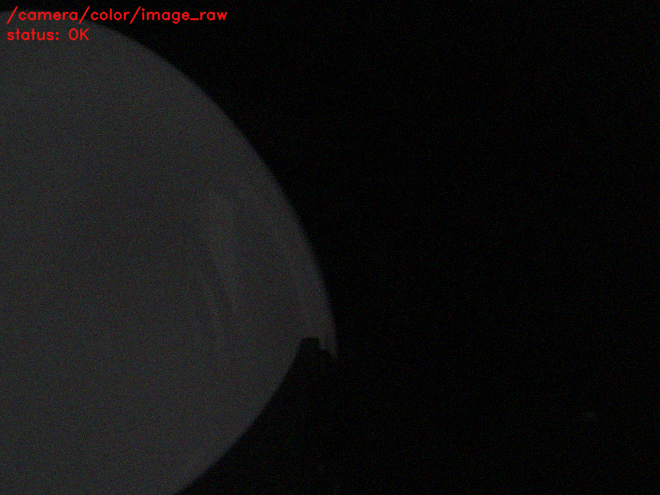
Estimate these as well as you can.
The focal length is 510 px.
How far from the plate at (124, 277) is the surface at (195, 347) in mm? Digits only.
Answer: 29
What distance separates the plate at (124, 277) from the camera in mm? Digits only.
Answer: 147
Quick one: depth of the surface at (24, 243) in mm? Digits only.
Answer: 149
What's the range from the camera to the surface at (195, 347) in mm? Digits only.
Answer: 146
